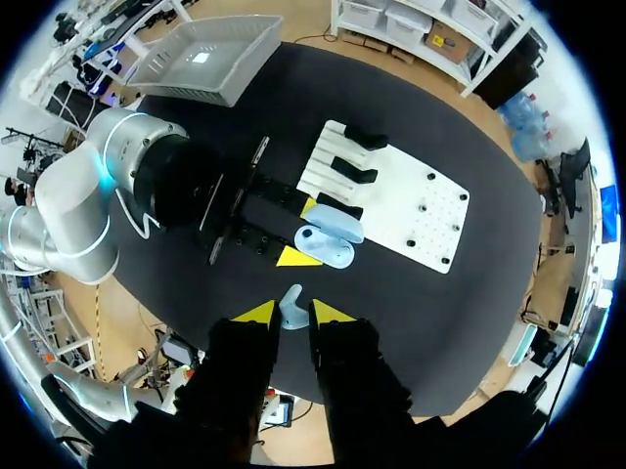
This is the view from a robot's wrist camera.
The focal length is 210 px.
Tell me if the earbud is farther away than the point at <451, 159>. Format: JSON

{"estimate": false}

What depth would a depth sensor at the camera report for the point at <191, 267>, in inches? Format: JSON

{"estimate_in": 12.9}

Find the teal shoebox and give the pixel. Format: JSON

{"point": null}

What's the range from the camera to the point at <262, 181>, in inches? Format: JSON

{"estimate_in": 6.9}

